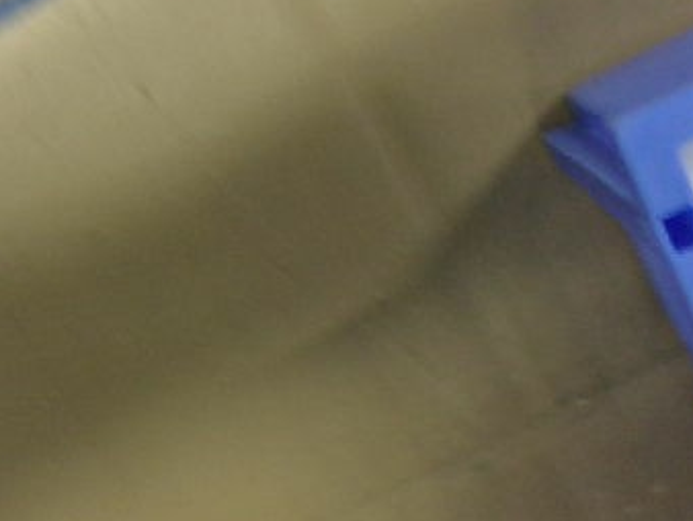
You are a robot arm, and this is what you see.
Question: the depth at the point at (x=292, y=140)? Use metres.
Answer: around 0.378 m

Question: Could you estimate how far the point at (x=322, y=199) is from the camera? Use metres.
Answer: around 0.384 m

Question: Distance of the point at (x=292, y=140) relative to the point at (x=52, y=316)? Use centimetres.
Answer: around 12.7 cm

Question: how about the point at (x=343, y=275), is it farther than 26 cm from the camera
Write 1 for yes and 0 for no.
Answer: 1

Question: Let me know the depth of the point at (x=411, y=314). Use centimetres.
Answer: around 39.4 cm

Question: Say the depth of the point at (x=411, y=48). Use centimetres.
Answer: around 36.8 cm

